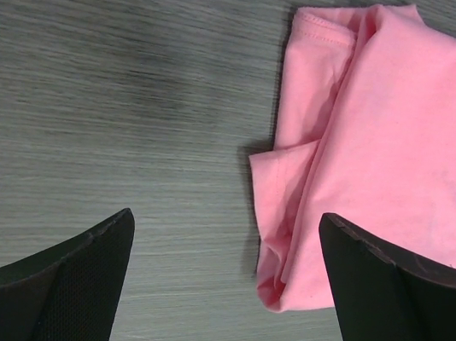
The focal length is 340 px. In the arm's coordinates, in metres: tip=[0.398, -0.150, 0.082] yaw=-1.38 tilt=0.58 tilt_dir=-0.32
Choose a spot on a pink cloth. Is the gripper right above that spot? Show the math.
Pink cloth: pixel (393, 136)
Spot straight below the gripper: (198, 169)
Offset right in the image ≈ 0.121 m
Offset up in the image ≈ 0.018 m
Image right, in the arm's axes = (cos(yaw), sin(yaw)) = (cos(-1.38), sin(-1.38)) = (0.190, -0.982)
Image up, in the arm's axes = (-sin(yaw), cos(yaw)) = (0.982, 0.190)
Move = offset right × image right + offset up × image up = 0.121 × (0.190, -0.982) + 0.018 × (0.982, 0.190) = (0.041, -0.115) m
New position = tip + move = (0.398, -0.150) + (0.041, -0.115) = (0.439, -0.265) m
Distance to move = √(0.041² + (-0.115)²) = 0.122 m
Lined up (within 0.02 m)? 0.122 ≥ 0.02, so no
